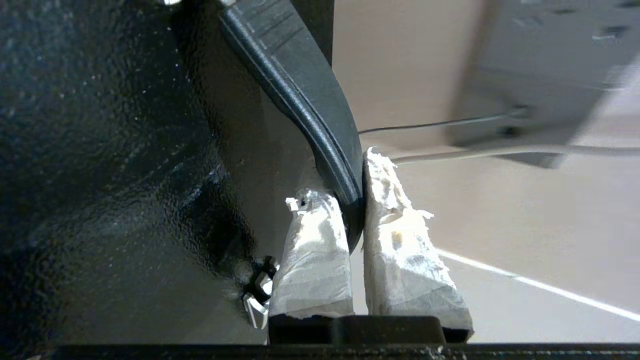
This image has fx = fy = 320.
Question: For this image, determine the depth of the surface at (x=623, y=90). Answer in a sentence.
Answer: From the viewpoint of this photo, the surface at (x=623, y=90) is 22.7 centimetres away.

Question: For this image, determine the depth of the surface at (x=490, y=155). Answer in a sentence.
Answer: From the viewpoint of this photo, the surface at (x=490, y=155) is 32.2 centimetres away.

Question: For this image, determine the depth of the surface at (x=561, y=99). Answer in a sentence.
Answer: From the viewpoint of this photo, the surface at (x=561, y=99) is 25.1 centimetres away.

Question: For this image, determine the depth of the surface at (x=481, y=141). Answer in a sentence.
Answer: From the viewpoint of this photo, the surface at (x=481, y=141) is 31.4 centimetres away.

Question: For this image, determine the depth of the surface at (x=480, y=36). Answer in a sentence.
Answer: From the viewpoint of this photo, the surface at (x=480, y=36) is 24.2 centimetres away.

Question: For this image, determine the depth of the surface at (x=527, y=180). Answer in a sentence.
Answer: From the viewpoint of this photo, the surface at (x=527, y=180) is 32.7 centimetres away.

